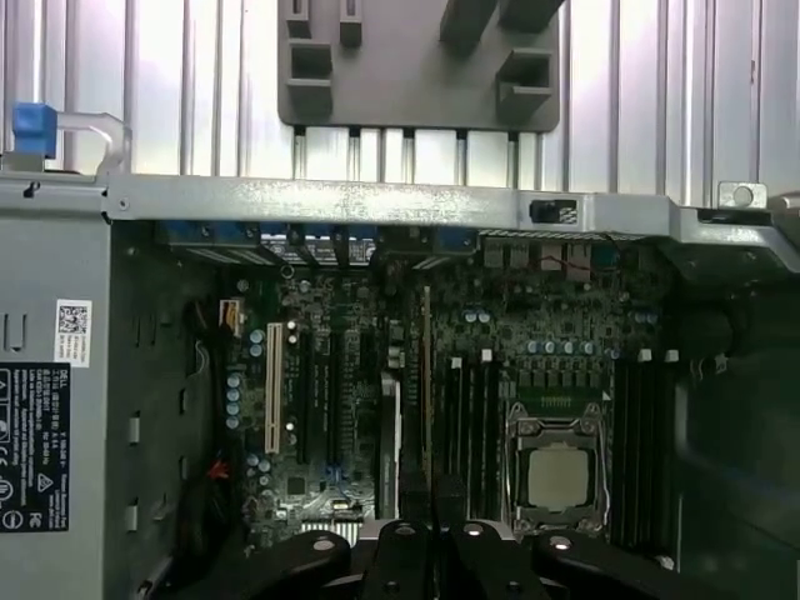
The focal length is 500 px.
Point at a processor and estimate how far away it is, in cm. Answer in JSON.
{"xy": [555, 478], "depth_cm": 34.5}
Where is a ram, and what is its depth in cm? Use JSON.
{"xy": [425, 374], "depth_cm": 34.2}
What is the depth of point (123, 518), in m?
0.204
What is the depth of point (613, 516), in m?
0.355
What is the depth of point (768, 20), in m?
0.391
